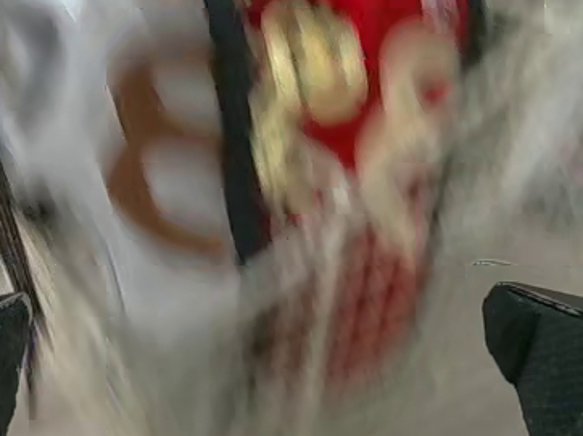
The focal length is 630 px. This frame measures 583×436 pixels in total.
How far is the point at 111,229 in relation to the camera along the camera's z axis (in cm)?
15.9

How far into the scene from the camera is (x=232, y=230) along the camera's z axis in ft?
0.566

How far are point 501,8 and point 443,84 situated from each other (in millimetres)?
32

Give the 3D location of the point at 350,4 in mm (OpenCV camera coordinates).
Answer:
(15, -57, 174)

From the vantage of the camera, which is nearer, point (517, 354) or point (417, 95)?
point (517, 354)

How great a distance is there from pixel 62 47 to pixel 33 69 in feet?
0.037

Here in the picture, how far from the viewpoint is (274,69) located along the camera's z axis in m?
0.173

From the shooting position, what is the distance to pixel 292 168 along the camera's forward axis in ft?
0.581

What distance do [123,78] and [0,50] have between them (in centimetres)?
3.5

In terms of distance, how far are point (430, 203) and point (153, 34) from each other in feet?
0.317

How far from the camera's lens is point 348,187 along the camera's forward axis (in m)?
0.177

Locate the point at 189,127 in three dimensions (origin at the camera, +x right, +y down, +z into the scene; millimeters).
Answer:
(-28, -23, 166)

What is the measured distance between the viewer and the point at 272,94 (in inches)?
6.85

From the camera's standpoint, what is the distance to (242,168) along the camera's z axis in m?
0.174

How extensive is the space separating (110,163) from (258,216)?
4.4 cm

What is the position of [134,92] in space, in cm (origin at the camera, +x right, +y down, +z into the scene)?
(-4.1, -3.2, 15.9)

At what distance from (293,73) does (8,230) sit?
0.303ft

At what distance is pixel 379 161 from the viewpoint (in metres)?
0.178

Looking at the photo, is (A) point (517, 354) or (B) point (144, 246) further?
(B) point (144, 246)

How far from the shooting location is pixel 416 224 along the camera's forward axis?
0.200 meters

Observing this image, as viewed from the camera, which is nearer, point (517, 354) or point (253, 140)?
point (517, 354)
